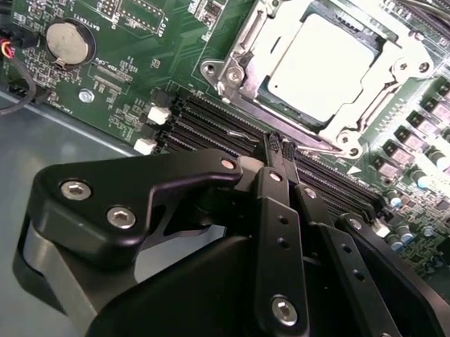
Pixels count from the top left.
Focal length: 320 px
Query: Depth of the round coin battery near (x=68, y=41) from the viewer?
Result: 153 mm
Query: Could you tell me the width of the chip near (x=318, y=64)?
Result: 43 mm
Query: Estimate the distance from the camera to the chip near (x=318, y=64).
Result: 154 mm
